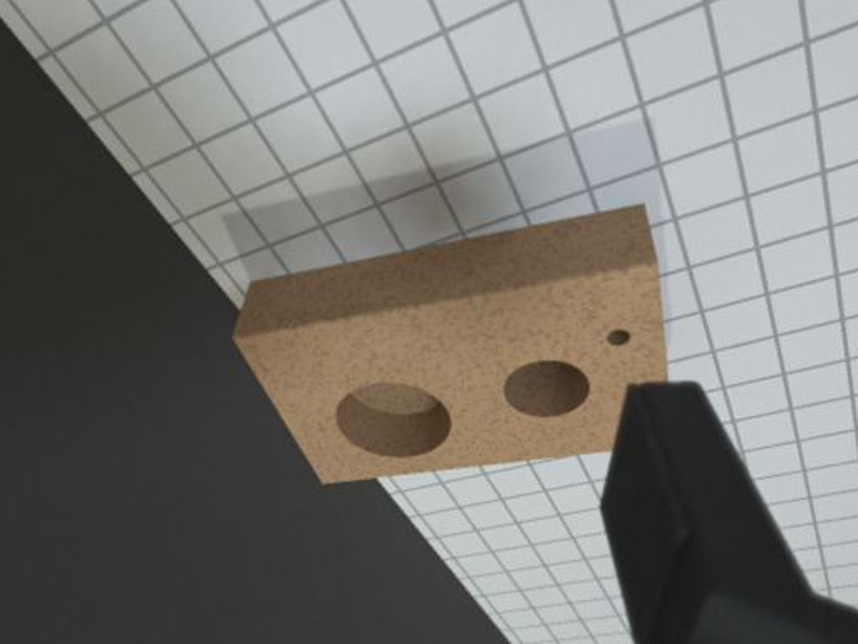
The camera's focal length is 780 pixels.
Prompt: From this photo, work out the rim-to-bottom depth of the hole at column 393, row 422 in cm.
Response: 1.7 cm

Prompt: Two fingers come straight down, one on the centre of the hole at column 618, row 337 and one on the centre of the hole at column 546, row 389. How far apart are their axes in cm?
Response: 2.4 cm

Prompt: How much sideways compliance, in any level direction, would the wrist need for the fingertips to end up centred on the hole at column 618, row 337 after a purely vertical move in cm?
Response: 8.1 cm

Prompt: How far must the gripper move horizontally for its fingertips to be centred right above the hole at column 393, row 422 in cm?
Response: 8.6 cm

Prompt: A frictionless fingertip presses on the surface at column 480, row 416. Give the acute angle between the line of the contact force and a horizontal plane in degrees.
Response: 90°

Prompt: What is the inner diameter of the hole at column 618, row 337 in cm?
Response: 0.5 cm

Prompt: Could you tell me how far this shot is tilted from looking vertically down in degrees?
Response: 43°

